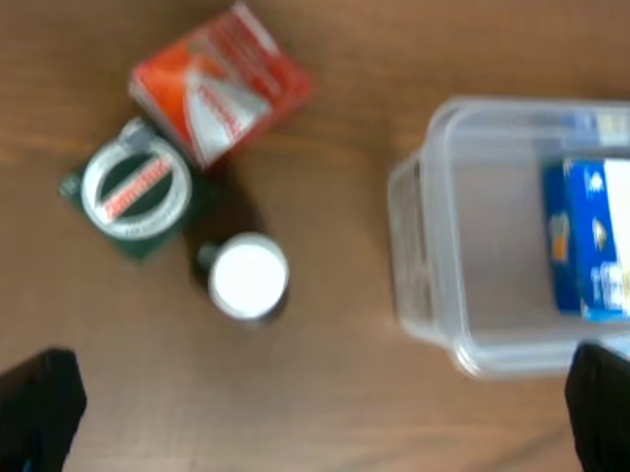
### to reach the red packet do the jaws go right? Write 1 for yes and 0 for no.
0

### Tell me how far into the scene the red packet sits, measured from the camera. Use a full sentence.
Relative to the camera, the red packet sits at a depth of 29.8 cm.

